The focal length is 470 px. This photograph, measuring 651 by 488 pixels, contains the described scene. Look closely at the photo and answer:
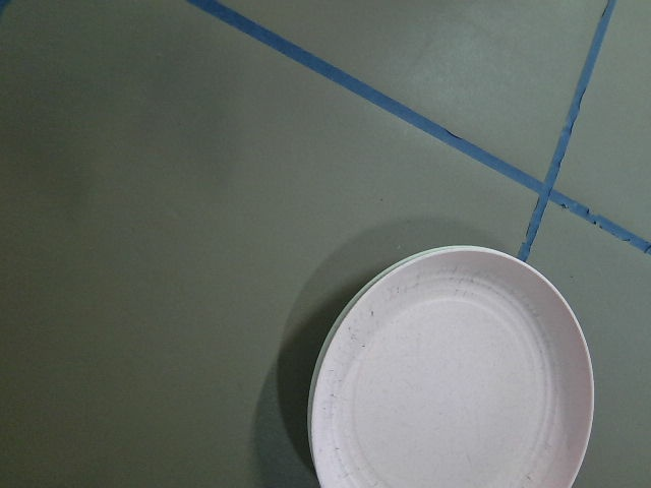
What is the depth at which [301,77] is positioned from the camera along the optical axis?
0.331 metres

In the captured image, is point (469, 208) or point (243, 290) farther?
point (469, 208)

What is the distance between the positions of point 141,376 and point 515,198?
30.9 cm

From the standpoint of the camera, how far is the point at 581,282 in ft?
1.329

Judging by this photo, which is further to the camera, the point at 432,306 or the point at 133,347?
the point at 432,306

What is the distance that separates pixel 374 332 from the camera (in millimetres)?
335

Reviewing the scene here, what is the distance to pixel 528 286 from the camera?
0.358 metres

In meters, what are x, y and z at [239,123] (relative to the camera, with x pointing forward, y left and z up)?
(0.319, 0.058, 0.083)

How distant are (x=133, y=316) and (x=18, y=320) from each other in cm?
6.5

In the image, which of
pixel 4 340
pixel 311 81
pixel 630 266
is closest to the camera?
pixel 4 340

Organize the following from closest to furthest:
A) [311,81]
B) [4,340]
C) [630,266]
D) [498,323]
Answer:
1. [4,340]
2. [311,81]
3. [498,323]
4. [630,266]

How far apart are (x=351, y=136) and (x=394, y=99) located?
45 millimetres

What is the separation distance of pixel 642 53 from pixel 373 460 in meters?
0.417

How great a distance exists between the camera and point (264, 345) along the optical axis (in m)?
0.326

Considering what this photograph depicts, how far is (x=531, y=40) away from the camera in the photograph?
0.386 metres

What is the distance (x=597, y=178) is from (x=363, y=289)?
243 mm

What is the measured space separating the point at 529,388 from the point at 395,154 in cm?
21.5

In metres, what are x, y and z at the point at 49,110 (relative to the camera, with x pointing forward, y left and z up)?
(0.287, 0.168, 0.083)

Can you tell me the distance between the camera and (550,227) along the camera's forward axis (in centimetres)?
39.5

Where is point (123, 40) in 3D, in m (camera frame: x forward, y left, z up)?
(0.298, 0.128, 0.131)

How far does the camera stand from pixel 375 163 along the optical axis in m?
0.348

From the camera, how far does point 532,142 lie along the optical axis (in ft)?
1.272

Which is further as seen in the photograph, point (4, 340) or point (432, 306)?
point (432, 306)
